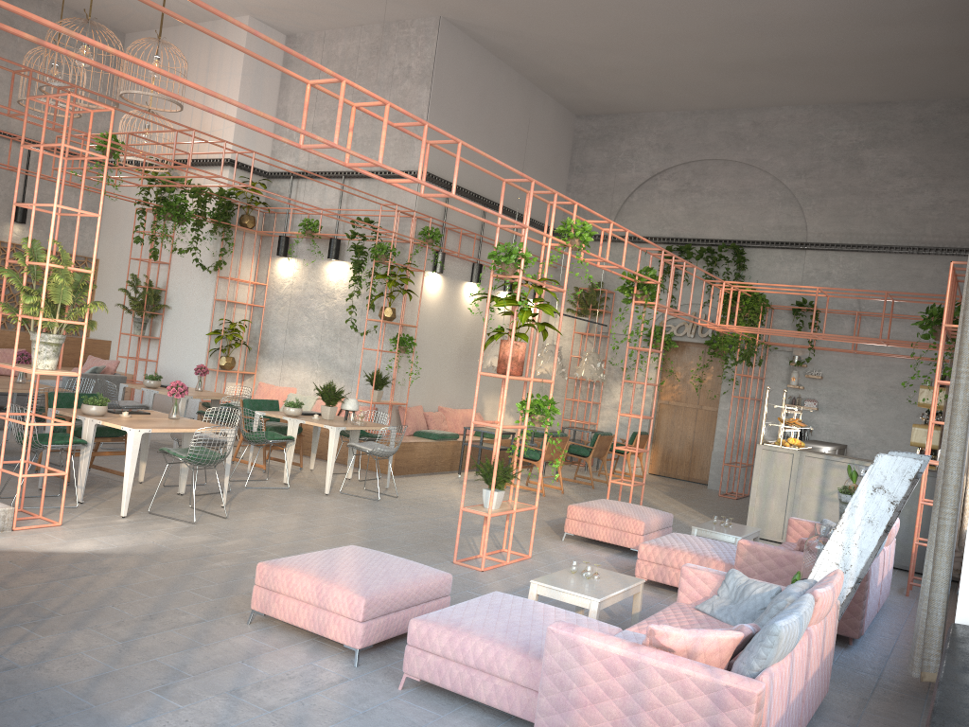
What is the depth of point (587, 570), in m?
5.897
